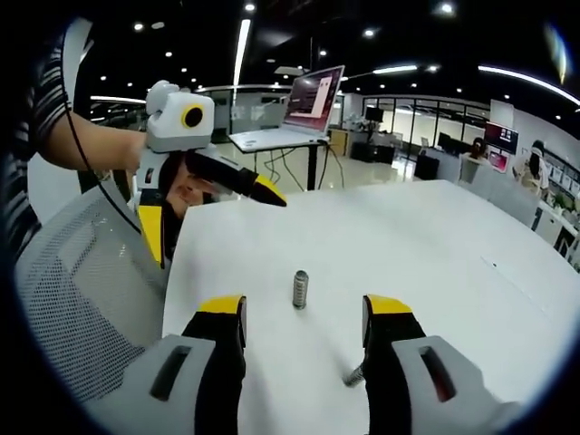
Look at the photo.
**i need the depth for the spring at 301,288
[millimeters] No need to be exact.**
202 millimeters.

